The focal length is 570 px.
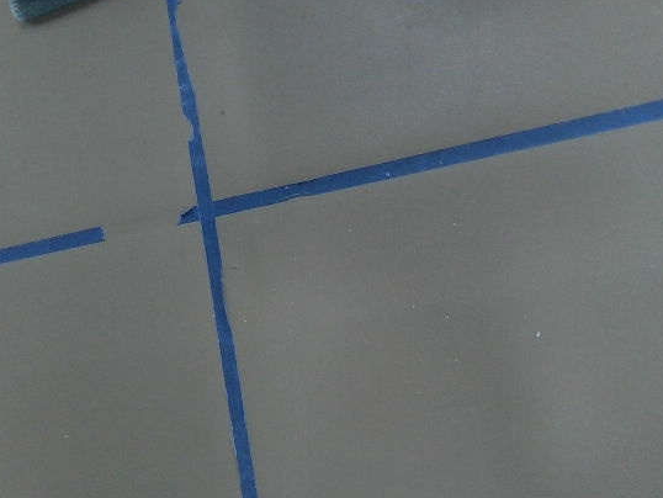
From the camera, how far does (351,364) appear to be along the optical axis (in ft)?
1.071

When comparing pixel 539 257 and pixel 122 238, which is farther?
pixel 122 238

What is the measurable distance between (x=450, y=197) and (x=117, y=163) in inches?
8.28

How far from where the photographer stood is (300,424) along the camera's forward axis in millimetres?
331

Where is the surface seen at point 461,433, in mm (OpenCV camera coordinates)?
(71, 101, 312)

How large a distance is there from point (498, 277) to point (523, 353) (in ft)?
0.139

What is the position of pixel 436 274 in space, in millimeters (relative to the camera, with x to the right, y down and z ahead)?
(59, 14, 319)

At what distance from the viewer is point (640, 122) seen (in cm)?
30.0

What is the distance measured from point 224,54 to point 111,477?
274 millimetres

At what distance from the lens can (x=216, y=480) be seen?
1.117 feet

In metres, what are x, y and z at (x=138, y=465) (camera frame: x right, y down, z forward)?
(-0.120, 0.135, 0.352)

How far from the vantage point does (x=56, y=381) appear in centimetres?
36.8

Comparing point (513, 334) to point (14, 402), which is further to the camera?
point (14, 402)

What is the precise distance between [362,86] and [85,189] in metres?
0.190

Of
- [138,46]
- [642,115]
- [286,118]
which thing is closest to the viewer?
[642,115]

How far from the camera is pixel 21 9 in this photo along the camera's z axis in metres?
0.377

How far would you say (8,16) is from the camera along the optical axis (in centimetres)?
39.0

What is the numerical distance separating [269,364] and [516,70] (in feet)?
0.713

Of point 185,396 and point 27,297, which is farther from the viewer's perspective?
point 27,297

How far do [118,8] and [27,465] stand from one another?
305 mm

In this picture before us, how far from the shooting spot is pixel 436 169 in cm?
32.2

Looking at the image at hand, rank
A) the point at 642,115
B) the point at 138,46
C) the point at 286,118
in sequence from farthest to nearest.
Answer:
the point at 138,46 → the point at 286,118 → the point at 642,115

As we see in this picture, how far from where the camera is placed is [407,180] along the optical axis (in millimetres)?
325
